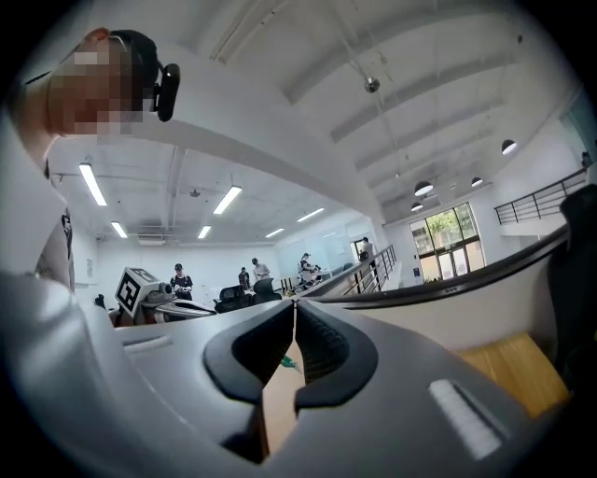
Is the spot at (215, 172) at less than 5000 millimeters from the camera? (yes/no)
Yes

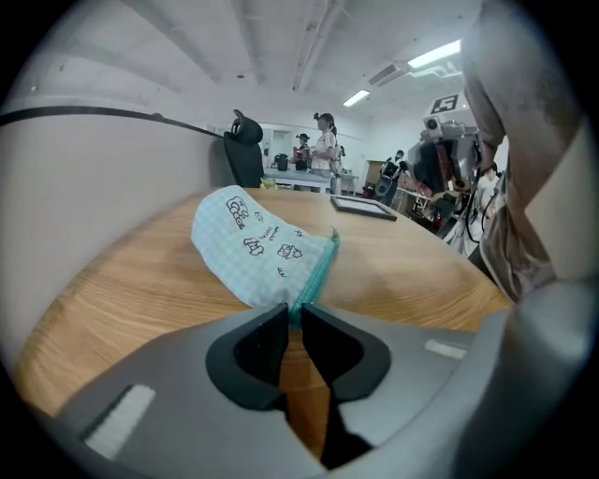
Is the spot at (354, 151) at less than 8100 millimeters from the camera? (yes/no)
Yes

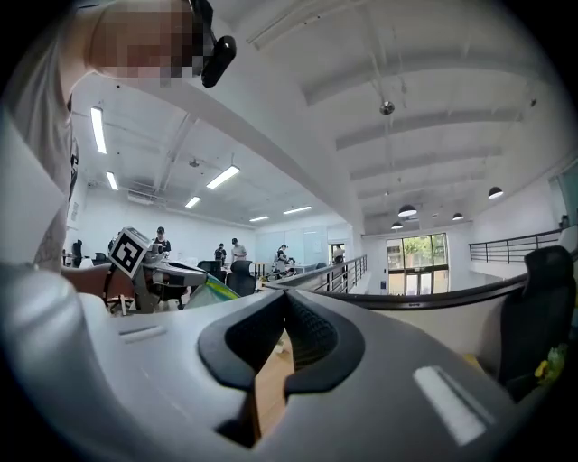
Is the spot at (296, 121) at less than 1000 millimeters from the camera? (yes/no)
No

